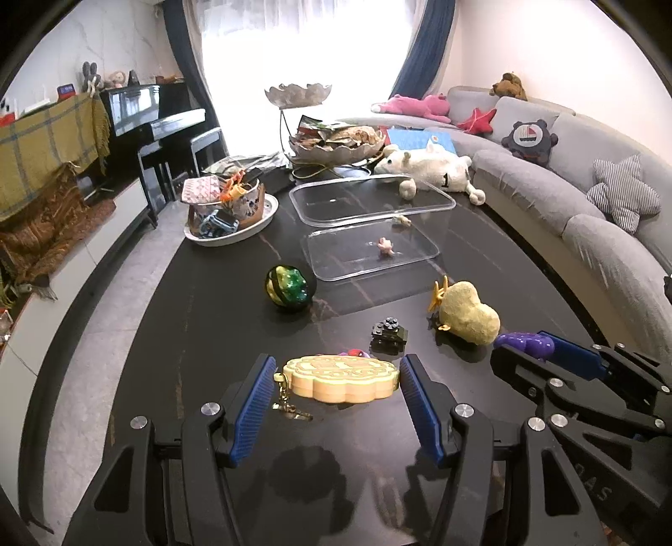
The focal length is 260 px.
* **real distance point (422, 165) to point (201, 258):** 549 mm
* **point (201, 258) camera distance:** 425 mm
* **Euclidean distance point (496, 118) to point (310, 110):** 1807 mm
